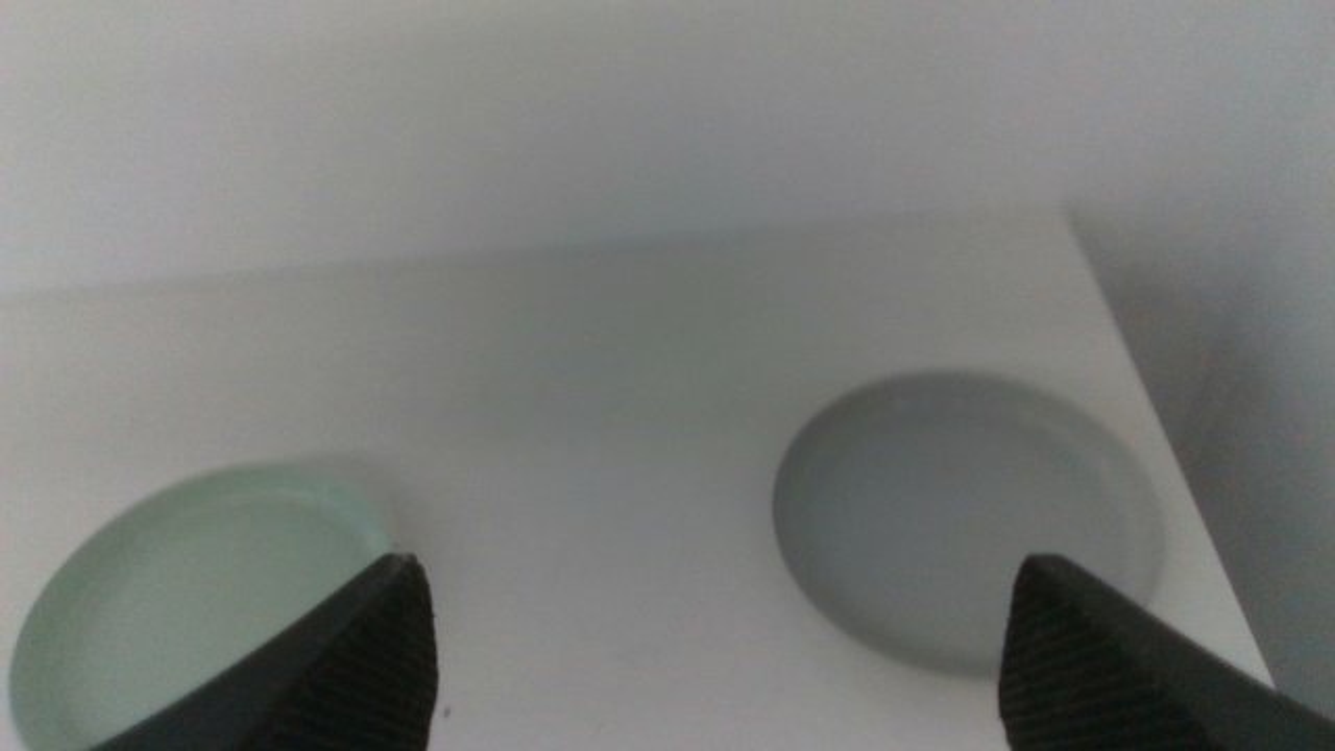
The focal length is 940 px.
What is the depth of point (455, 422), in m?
0.57
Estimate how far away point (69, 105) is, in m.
0.60
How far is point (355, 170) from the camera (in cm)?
63.8
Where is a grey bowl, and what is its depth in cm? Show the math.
Position in the image: (971, 518)
Endpoints: (804, 592), (1117, 440)
Span in the image = sqrt((1117 - 804)^2 + (592 - 440)^2) = 348 px
True span ≈ 18.1 cm
Distance from the camera = focal length * true span / span in the image = 940 * 18.1 / 348 = 48.9 cm
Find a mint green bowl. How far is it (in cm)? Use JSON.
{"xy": [199, 595], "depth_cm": 49.8}
